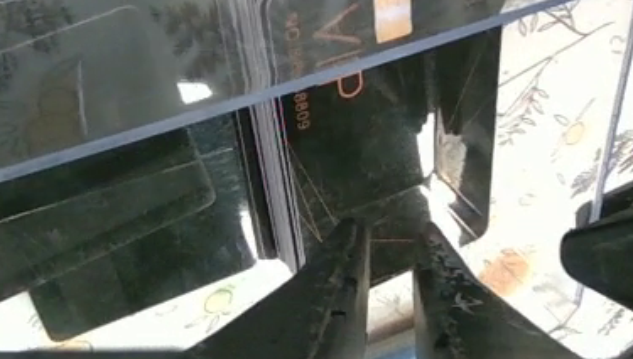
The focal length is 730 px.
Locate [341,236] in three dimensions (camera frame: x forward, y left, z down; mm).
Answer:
(132, -5, 10)

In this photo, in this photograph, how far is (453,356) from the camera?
0.078m

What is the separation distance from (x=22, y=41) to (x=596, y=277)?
125mm

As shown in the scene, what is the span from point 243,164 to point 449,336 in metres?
0.103

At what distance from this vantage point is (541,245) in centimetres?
27.2

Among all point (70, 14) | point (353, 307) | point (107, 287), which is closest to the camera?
point (353, 307)

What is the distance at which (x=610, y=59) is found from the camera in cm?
23.0

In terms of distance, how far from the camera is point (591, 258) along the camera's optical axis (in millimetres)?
151

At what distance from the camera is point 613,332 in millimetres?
345

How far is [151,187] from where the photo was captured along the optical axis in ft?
0.572

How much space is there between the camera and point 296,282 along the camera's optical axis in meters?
0.108

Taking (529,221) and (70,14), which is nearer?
(70,14)

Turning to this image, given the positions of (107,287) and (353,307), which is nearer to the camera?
(353,307)

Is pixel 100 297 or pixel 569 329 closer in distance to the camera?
pixel 100 297

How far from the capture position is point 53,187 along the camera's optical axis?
0.164 meters

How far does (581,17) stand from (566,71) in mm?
19

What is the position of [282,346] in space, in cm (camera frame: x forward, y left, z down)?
(8.4, 0.3, 1.9)

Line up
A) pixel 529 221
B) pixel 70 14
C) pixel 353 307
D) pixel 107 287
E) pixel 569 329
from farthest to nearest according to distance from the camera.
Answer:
pixel 569 329, pixel 529 221, pixel 107 287, pixel 70 14, pixel 353 307

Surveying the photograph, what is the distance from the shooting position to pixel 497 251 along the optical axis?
260 millimetres

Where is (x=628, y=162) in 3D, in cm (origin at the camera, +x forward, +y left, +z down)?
(26.8, -12.0, -0.6)

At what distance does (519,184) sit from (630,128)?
0.170 feet

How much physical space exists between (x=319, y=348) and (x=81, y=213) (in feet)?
0.340

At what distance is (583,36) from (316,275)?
14.9 centimetres
